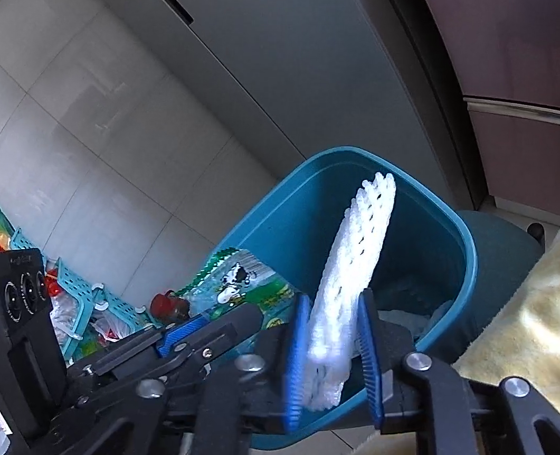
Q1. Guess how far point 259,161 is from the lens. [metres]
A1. Roughly 1.402 m.

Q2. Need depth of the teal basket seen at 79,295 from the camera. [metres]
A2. Roughly 0.955 m.

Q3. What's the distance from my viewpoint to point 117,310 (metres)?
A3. Roughly 1.094 m.

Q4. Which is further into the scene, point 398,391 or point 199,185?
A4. Point 199,185.

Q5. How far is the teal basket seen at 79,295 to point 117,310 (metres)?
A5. Roughly 0.177 m.

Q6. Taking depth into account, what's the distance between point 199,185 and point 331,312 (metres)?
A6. Roughly 1.271 m.

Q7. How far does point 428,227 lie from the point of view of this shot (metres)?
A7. Roughly 0.204 m.

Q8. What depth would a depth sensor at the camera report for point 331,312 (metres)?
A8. Roughly 0.120 m.

